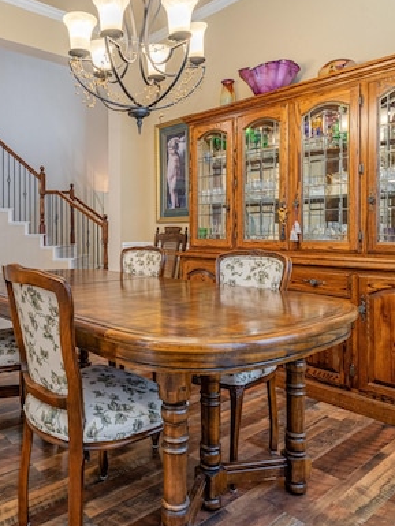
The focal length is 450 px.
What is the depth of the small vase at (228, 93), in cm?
356.8
